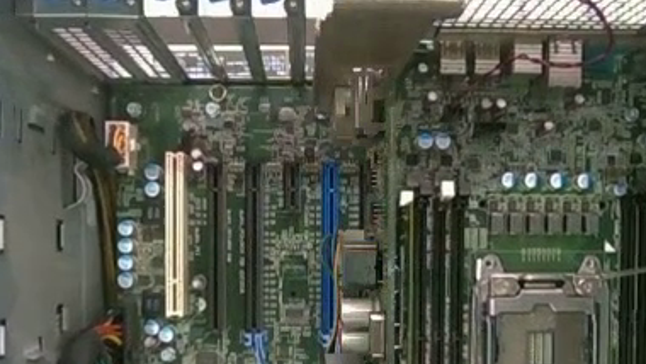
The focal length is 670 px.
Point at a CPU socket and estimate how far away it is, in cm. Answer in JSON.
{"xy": [539, 361], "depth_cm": 36.5}
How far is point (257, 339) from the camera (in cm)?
36.0
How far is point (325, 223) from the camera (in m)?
0.359
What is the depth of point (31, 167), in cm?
27.2
